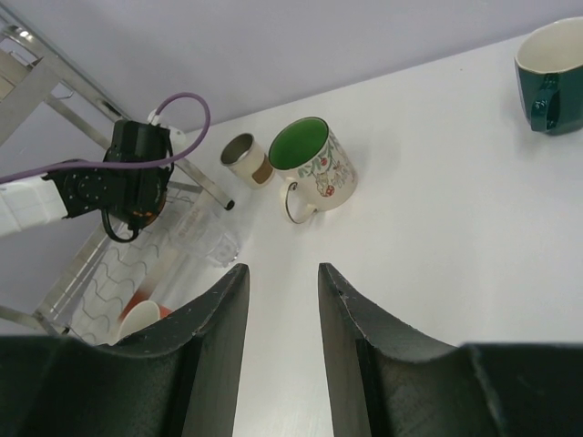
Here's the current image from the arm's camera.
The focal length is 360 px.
Input: If the items were listed from top to bottom as they appear in the image, would the dark mug located at (549, 58) come before the green-inside mug located at (321, 170)?
[A] yes
[B] no
Output: A
Input: Shifting my gaze from the green-inside mug located at (321, 170) to the dark mug located at (549, 58) in this shot, do my eyes move left or right?
[A] left
[B] right
Output: B
Input: If every pixel's x is replaced by image width minus x, does the dark mug located at (549, 58) then sit to the right or left of the green-inside mug located at (321, 170)?
[A] right
[B] left
Output: B
Input: In a top-to-bottom list of what's in the photo, would the dark mug located at (549, 58) be placed after the green-inside mug located at (321, 170)?
[A] yes
[B] no
Output: B
